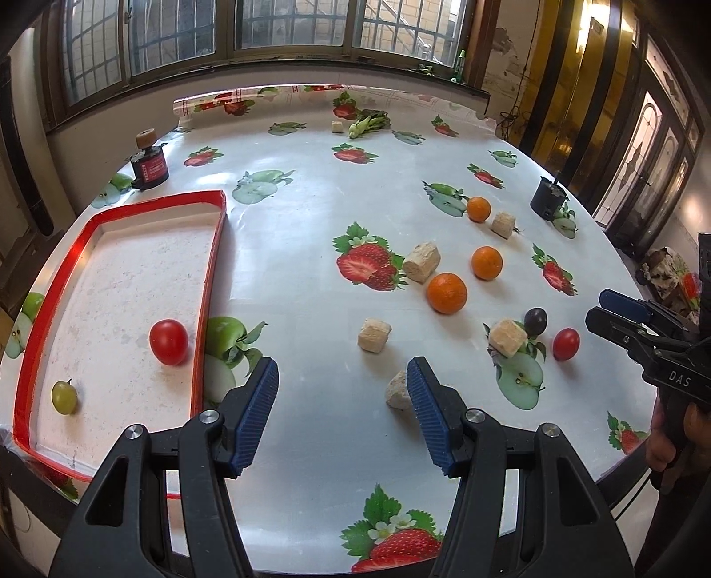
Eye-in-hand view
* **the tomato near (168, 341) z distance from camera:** 16.3 centimetres
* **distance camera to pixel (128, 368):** 16.6 centimetres
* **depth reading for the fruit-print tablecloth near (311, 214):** 30.6 centimetres
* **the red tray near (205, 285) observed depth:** 19.5 centimetres
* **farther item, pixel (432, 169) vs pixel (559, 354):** pixel (432, 169)
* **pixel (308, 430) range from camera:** 16.4 centimetres
